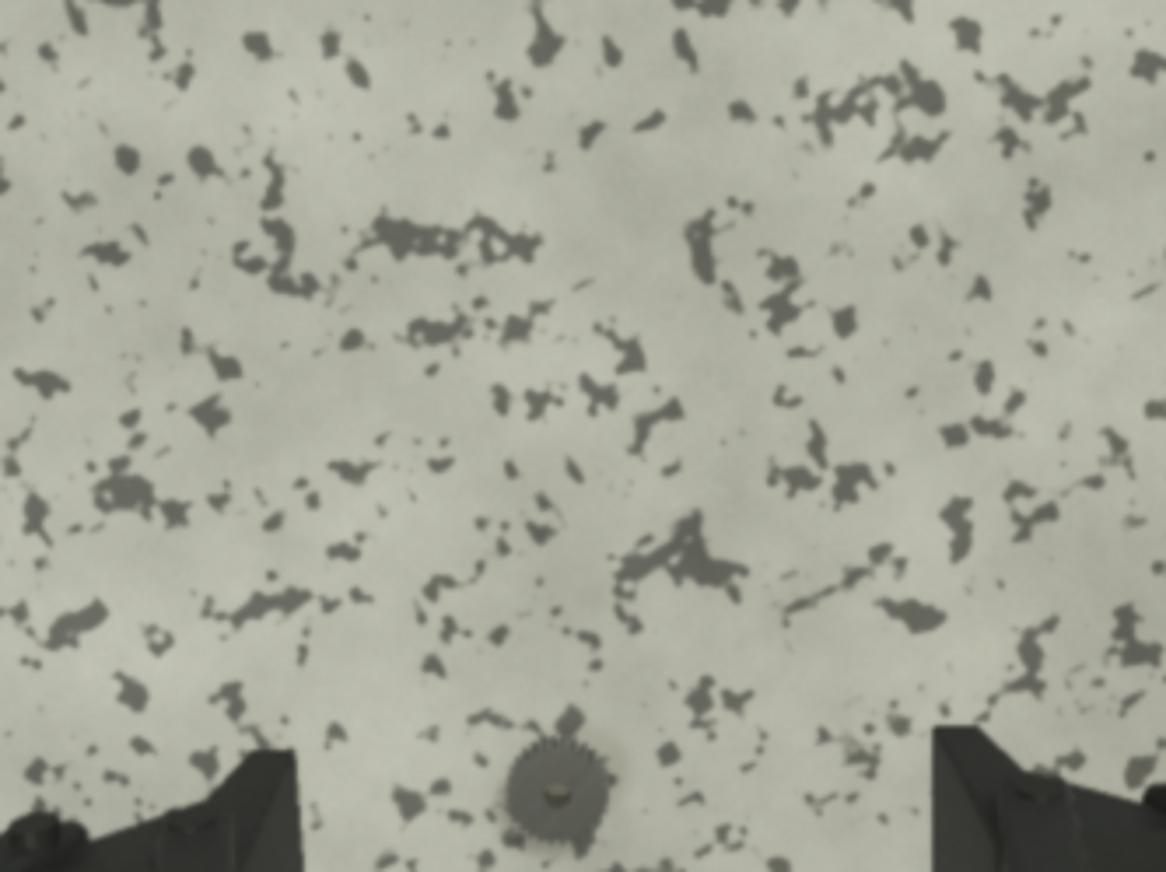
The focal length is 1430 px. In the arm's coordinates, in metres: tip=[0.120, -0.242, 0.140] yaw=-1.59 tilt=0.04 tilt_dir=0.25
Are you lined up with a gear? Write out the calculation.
Gear: at (558, 810)
Where the gripper would land: (613, 463)
Offset right in the image ≈ -0.016 m
Offset up in the image ≈ -0.088 m
Image right, in the arm's axes = (cos(yaw), sin(yaw)) = (cos(-1.59), sin(-1.59)) = (-0.019, -1.000)
Image up, in the arm's axes = (-sin(yaw), cos(yaw)) = (1.000, -0.019)
Move = offset right × image right + offset up × image up = -0.016 × (-0.019, -1.000) + (-0.088) × (1.000, -0.019) = (-0.088, 0.018) m
Target = tip + move = (0.120, -0.242) + (-0.088, 0.018) = (0.032, -0.224) m
Length of the move = √((-0.088)² + 0.018²) = 0.090 m
Lined up (within 0.02 m)? 0.090 ≥ 0.02, so no
